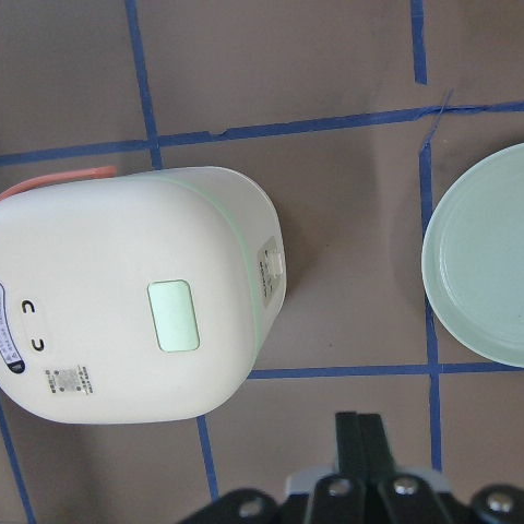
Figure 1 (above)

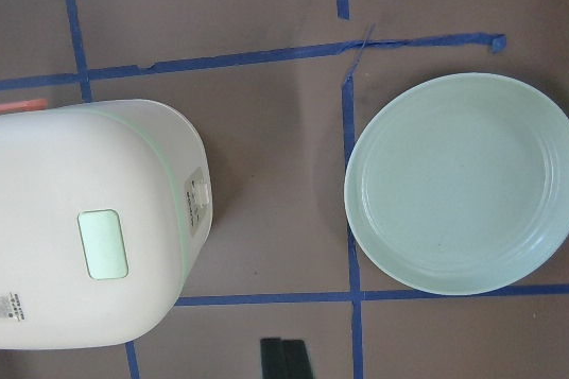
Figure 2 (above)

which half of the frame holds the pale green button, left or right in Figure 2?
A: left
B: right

A: left

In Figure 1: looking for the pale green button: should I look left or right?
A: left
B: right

A: left

